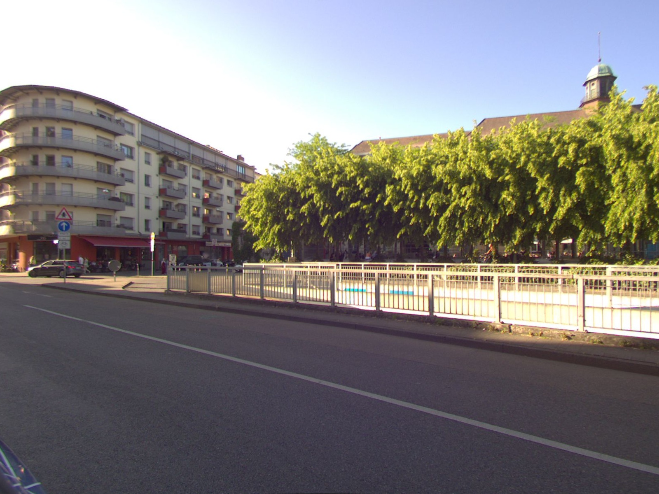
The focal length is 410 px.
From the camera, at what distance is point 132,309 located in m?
12.7

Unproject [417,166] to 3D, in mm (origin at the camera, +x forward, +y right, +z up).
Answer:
(21164, 4520, 4029)

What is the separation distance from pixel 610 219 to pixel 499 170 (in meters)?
5.09

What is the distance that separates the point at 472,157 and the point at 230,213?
192ft

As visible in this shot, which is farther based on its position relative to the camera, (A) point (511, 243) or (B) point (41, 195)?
(B) point (41, 195)

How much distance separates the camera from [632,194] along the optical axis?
48.6 ft

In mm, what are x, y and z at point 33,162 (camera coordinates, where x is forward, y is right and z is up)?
(41850, -30372, 8454)

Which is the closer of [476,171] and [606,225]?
[606,225]

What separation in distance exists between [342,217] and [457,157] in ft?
22.9

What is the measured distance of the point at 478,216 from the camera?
1881 centimetres

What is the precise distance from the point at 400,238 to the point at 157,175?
137 ft

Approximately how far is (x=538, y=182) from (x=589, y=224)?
2.55m

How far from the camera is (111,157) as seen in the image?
4492 centimetres

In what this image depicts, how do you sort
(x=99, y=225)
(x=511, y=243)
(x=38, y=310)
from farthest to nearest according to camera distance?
(x=99, y=225), (x=511, y=243), (x=38, y=310)

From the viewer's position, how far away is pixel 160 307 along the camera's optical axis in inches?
526

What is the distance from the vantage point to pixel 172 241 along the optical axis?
55.9 meters

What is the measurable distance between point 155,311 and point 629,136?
17.7m

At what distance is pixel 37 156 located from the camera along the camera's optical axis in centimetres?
4125

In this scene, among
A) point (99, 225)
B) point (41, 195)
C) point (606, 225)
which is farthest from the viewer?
point (99, 225)

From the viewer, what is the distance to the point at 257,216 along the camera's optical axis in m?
25.3

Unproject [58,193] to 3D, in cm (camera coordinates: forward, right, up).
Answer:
(4156, -2760, 534)

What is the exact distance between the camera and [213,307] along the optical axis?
1221 cm

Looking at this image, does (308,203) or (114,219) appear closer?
(308,203)
